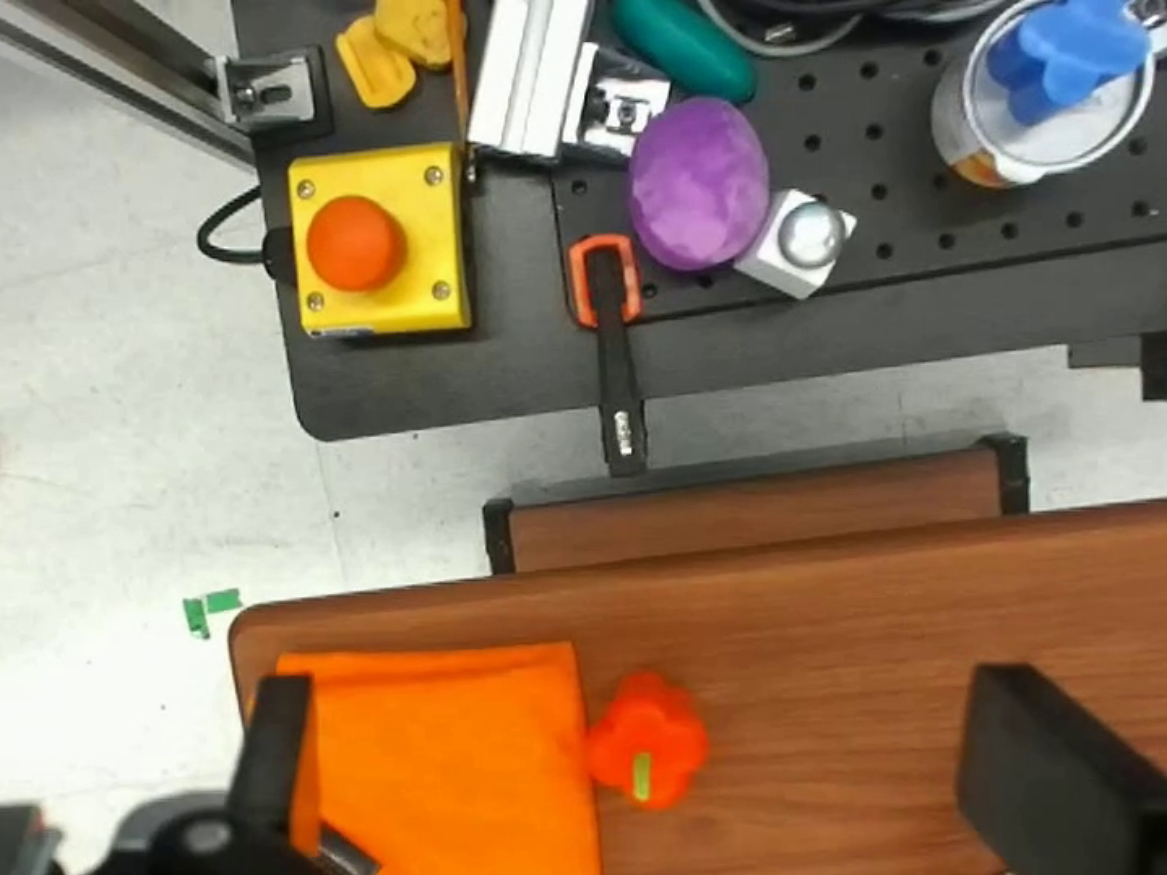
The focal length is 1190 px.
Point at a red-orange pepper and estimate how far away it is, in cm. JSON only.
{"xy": [645, 744], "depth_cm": 50.0}
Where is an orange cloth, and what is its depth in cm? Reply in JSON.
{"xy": [450, 728], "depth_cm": 55.7}
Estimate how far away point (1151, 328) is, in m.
0.53
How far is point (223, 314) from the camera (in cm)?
137.3
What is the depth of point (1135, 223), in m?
0.51
